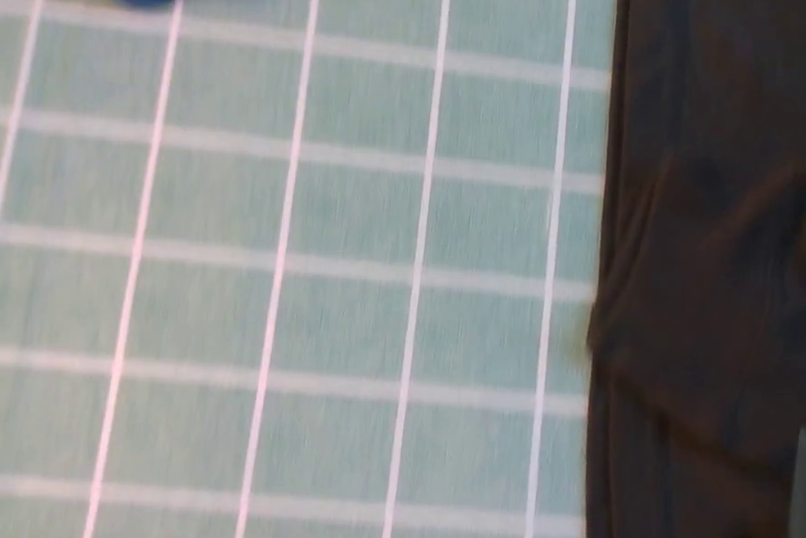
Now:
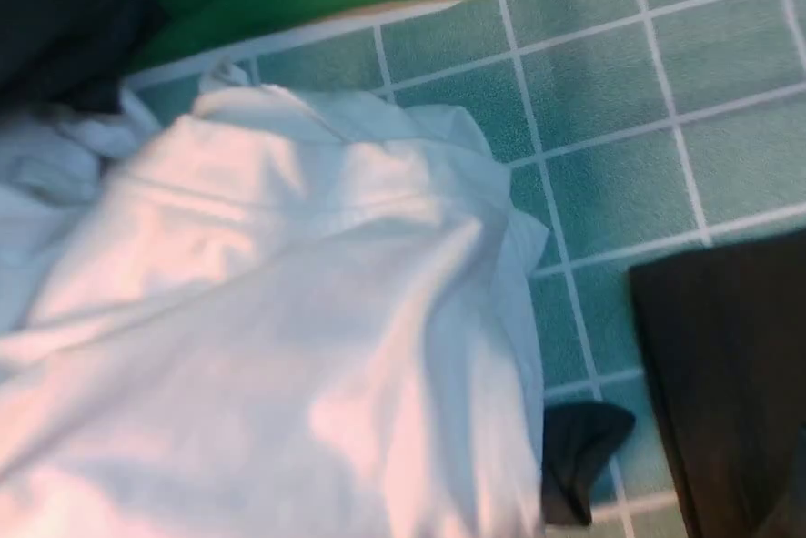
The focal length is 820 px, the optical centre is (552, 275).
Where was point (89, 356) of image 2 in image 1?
out of view
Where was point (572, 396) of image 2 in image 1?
out of view
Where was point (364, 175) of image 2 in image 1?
out of view
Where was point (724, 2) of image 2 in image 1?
out of view
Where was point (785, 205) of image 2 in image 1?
out of view
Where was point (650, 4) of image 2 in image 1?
out of view
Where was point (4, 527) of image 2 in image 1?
out of view
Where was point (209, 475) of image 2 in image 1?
out of view
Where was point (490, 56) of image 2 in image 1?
out of view
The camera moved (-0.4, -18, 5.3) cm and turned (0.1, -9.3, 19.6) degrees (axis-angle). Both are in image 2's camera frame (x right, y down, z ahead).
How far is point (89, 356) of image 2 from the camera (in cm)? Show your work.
Match in image 1: out of view, so can't triangulate
Depth ≈ 17.2 cm
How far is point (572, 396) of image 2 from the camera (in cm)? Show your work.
Match in image 1: out of view, so can't triangulate
Depth ≈ 26.5 cm
